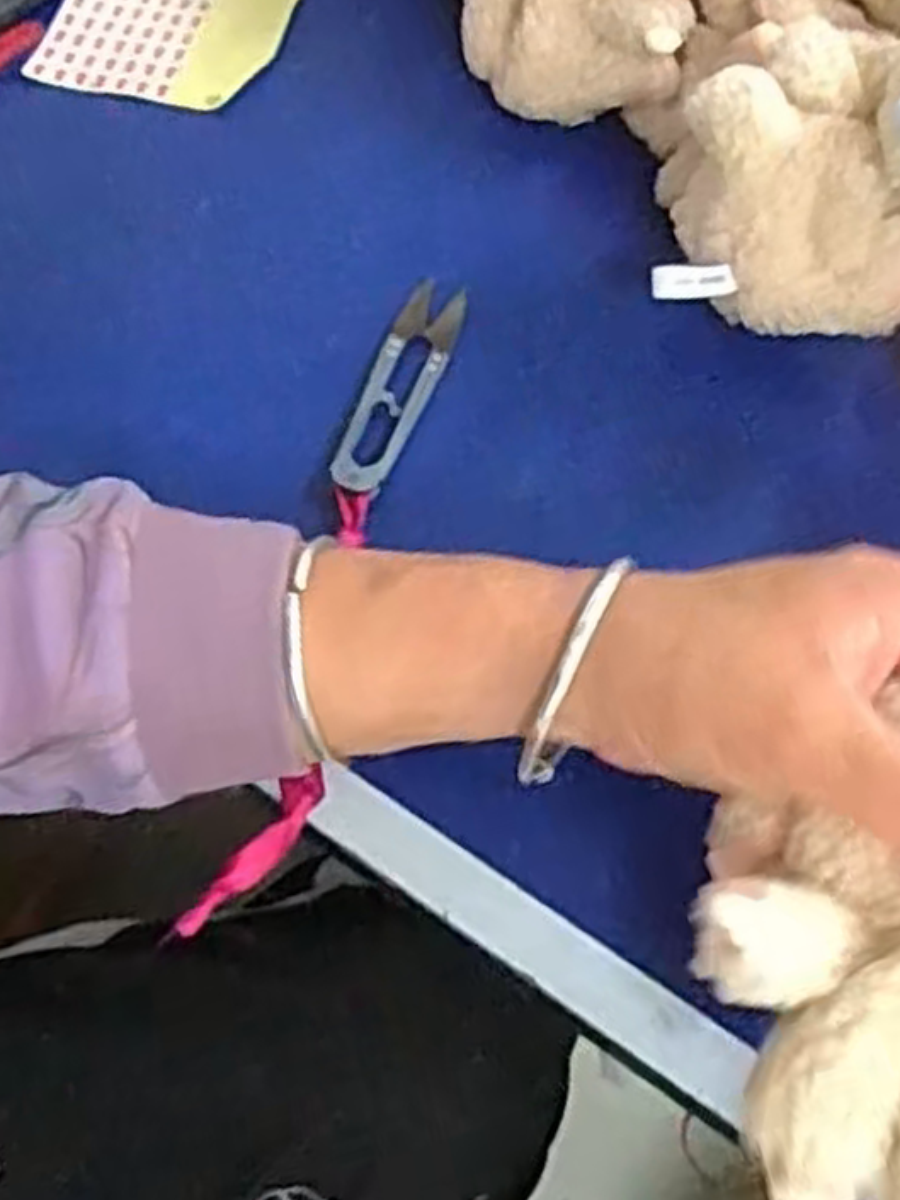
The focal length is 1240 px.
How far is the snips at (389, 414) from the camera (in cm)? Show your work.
Edge pixels: (461, 290), (339, 542)
True span ≈ 10.0 cm
Span in the image = √((461 − 339)² + (542 − 290)²) = 280 px
Distance = focal length × true span ÷ span in the image = 1240 × 10.0 ÷ 280 = 44.3 cm
